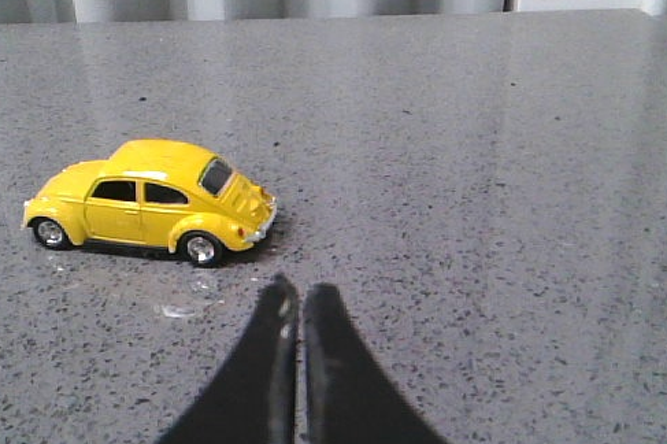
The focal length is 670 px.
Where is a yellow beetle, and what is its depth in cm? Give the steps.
Position in the image: (162, 193)
Edge pixels: (43, 186), (275, 213)
Apparent size = sqrt((275 - 43)**2 + (213 - 186)**2) = 234 px
True size ~ 10.5 cm
Distance from the camera = focal length * true size / apparent size = 670 * 10.5 / 234 = 30.1 cm
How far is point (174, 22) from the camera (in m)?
0.660
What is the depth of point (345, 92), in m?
0.464
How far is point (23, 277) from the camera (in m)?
0.281
